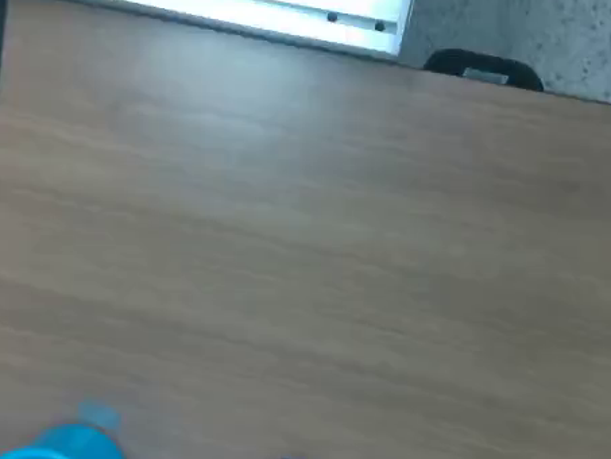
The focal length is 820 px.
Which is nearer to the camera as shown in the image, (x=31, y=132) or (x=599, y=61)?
(x=31, y=132)

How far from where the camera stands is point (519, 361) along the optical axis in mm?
588

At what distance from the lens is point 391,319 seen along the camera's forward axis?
1.945 feet

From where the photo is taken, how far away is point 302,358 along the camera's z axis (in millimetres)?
604

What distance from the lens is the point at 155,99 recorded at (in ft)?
1.926

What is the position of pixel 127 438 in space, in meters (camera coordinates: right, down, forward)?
(-0.137, 0.161, 0.627)

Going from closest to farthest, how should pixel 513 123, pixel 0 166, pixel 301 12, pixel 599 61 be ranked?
1. pixel 301 12
2. pixel 513 123
3. pixel 0 166
4. pixel 599 61

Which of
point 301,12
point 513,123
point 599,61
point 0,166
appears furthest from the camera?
point 599,61

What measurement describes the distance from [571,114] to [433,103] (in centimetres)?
9.0

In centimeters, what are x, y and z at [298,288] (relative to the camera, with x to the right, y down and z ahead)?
(-0.5, 4.3, 59.6)

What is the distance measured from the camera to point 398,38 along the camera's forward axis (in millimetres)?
509

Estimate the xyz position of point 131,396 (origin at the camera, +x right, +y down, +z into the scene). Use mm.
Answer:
(-133, 127, 622)

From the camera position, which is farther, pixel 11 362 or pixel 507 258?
pixel 11 362

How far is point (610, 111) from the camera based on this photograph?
1.833 feet

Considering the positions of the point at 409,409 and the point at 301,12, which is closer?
the point at 301,12

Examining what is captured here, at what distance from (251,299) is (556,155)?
0.233m

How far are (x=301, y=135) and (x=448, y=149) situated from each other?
0.102m

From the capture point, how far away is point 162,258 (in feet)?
1.979

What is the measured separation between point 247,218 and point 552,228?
0.693 feet

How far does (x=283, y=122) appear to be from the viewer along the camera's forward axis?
1.905 feet

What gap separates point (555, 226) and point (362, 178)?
135 mm

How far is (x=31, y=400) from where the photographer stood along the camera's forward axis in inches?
24.80

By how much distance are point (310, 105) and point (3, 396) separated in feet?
1.068
